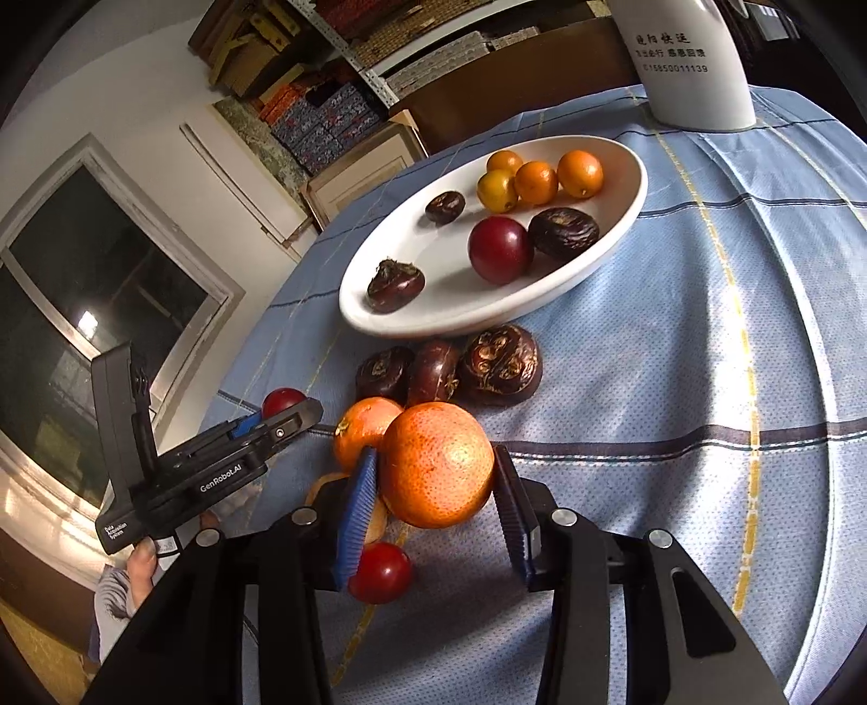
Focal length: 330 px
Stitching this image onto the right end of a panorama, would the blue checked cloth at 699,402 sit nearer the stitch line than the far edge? No.
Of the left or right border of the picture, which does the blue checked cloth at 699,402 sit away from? Left.
